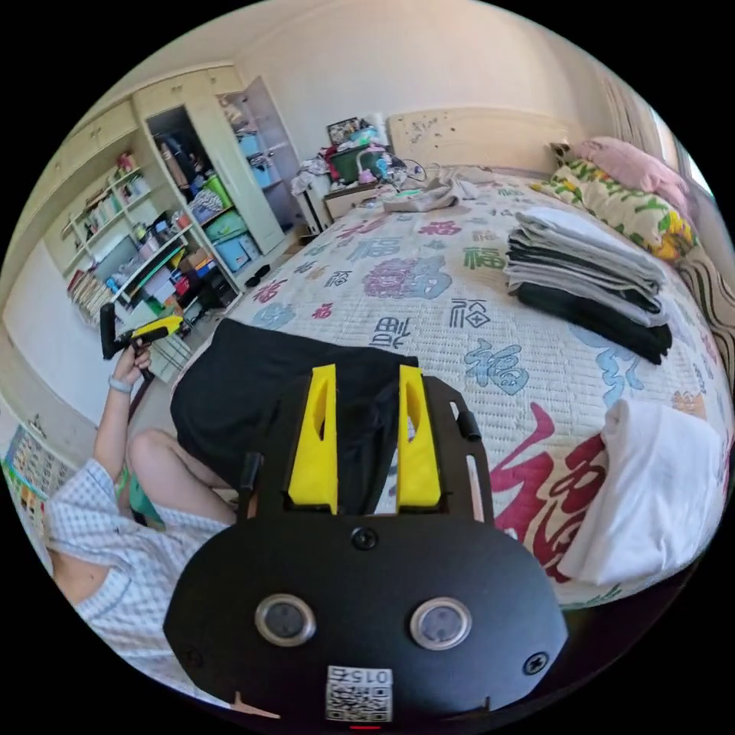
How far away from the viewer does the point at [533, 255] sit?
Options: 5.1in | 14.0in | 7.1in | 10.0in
10.0in

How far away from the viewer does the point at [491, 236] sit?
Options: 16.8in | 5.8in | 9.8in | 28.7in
16.8in

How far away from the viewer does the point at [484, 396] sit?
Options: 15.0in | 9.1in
9.1in

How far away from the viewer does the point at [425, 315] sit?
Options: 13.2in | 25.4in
13.2in

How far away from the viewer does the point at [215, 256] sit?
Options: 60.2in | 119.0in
60.2in

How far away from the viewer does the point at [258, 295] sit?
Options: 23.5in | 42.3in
23.5in

